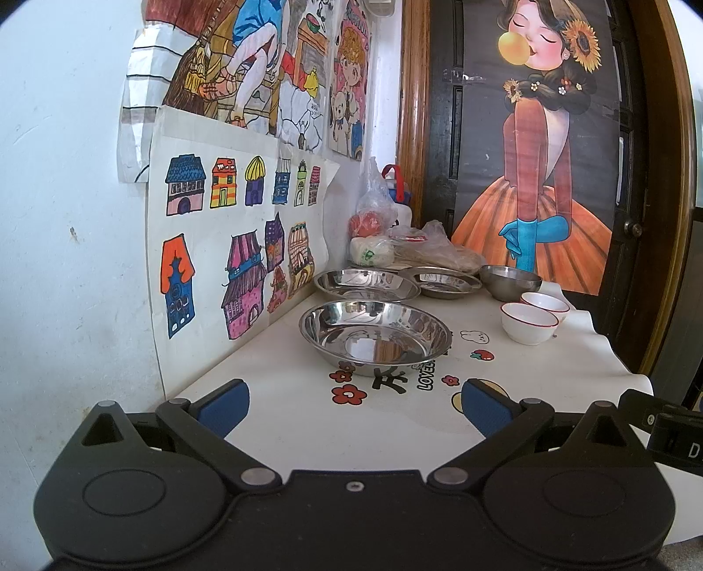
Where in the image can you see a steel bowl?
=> column 510, row 282
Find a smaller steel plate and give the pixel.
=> column 445, row 281
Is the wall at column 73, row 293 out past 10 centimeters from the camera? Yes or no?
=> yes
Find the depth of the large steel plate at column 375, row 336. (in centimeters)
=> 40.0
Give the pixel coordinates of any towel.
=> not visible
